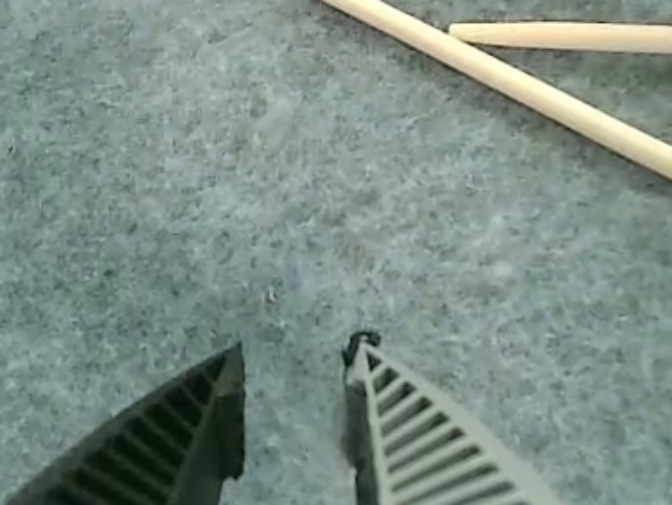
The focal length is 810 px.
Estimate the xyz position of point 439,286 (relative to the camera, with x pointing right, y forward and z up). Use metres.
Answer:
(0.021, 0.166, -0.007)

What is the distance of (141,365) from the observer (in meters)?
0.170

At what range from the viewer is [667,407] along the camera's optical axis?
15.4 centimetres

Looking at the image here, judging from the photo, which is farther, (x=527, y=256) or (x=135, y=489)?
(x=527, y=256)

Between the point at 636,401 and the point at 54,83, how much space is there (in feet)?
0.483

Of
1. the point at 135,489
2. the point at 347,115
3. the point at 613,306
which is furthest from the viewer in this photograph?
the point at 347,115

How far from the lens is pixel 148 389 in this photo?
0.168 meters

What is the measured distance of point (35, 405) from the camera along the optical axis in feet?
0.561

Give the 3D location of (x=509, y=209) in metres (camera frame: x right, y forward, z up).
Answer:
(0.035, 0.168, 0.009)

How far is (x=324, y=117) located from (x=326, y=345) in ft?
0.168

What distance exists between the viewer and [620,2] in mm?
178

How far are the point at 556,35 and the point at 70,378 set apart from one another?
4.96 inches

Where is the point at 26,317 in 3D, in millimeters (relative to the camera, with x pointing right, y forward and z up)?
(-69, 177, -15)

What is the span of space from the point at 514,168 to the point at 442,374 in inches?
1.79

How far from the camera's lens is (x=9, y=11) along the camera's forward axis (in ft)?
0.666

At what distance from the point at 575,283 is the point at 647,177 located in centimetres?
2.6

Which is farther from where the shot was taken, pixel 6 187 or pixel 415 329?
pixel 6 187

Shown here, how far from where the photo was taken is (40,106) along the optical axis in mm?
193

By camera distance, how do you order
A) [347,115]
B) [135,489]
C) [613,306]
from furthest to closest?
[347,115]
[613,306]
[135,489]

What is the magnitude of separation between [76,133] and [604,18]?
0.121 meters

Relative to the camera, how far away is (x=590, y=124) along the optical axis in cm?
16.7

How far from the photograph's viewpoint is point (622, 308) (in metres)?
0.160
